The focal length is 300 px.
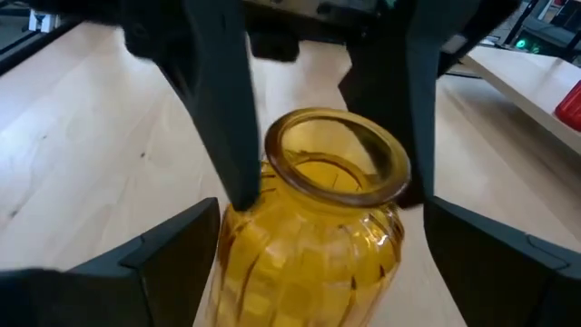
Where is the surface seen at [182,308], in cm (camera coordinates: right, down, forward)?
(-2.9, 3.9, 7.9)

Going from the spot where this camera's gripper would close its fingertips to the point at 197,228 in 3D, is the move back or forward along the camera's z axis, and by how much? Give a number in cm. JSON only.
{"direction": "back", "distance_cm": 2.4}

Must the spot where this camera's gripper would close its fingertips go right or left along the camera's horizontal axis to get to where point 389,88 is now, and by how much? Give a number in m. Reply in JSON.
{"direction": "right", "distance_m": 0.028}

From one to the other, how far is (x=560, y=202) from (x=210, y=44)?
1.032 feet

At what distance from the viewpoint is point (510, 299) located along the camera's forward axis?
0.07m

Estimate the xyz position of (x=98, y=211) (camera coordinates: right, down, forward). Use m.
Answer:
(-0.113, 0.027, 0.171)

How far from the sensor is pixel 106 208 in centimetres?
17.3

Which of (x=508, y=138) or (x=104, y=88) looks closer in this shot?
(x=104, y=88)

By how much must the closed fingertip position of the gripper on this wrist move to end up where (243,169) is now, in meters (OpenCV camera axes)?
(-0.024, -0.017, -0.030)

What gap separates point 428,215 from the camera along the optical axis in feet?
0.33

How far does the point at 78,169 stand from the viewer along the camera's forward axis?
0.19 metres

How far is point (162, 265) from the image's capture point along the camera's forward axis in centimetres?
6.7

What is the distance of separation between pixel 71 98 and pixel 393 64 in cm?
26.4

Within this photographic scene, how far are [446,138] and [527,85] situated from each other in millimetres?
132

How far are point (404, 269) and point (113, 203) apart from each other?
0.589ft

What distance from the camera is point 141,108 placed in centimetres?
25.3

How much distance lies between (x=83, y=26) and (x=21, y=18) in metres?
0.06

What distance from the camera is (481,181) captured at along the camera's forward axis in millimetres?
257

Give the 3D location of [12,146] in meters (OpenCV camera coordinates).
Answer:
(-0.189, -0.012, 0.197)

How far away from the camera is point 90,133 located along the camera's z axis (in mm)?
220

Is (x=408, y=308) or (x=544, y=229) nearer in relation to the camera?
(x=408, y=308)

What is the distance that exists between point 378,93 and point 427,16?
0.107ft

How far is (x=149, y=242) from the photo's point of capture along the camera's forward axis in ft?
0.23

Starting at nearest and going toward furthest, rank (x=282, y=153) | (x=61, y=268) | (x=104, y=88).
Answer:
1. (x=282, y=153)
2. (x=61, y=268)
3. (x=104, y=88)

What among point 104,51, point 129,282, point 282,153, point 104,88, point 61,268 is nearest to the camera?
point 129,282

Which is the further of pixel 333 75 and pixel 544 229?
pixel 333 75

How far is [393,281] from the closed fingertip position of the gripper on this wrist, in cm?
9.1
